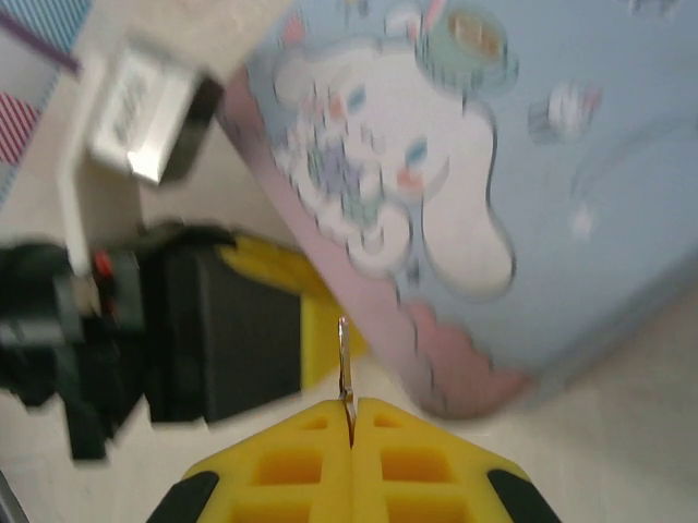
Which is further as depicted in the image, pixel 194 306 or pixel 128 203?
pixel 128 203

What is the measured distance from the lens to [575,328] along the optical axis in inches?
3.65

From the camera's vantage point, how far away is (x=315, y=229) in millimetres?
137

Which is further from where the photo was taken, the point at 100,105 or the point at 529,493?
the point at 100,105

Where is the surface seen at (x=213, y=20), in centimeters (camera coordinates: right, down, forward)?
(-11.5, -21.5, 37.5)

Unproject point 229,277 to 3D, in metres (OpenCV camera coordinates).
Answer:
(-0.036, 0.005, 0.135)

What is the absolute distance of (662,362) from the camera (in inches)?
5.62

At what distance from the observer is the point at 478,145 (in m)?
0.116

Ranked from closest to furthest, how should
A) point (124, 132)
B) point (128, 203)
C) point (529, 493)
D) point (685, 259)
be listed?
1. point (529, 493)
2. point (685, 259)
3. point (124, 132)
4. point (128, 203)

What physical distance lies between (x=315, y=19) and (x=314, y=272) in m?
0.099

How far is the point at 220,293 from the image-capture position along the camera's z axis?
135 mm

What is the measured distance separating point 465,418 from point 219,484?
62 millimetres

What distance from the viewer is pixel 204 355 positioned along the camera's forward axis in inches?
5.53

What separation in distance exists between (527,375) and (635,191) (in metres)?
0.047

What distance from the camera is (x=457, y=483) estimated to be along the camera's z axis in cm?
6.1

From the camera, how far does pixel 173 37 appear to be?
407 mm

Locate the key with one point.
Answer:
(345,365)
